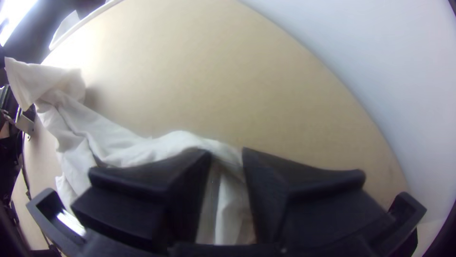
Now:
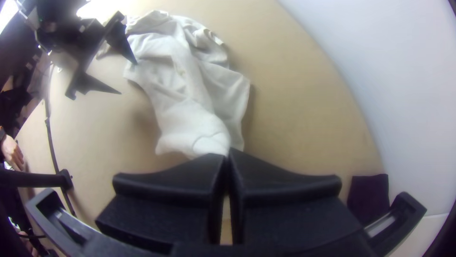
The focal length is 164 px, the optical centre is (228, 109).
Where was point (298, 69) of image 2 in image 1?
[301, 109]
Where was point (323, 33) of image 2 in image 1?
[323, 41]
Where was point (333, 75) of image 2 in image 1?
[348, 101]
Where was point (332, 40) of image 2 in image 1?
[336, 49]
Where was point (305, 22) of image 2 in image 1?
[297, 31]
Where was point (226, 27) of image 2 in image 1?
[188, 64]
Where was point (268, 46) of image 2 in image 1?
[253, 82]
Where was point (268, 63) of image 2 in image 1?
[255, 110]
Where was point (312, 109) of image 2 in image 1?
[327, 165]
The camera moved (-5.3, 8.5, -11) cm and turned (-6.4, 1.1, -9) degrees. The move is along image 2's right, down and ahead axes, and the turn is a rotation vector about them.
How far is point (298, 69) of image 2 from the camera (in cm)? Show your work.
Match in image 1: (301, 109)
Lens distortion: too large to triangulate
Depth ~ 35.9 cm
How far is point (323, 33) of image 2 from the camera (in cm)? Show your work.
Match in image 1: (323, 41)
Lens distortion: too large to triangulate
Depth ~ 44.6 cm
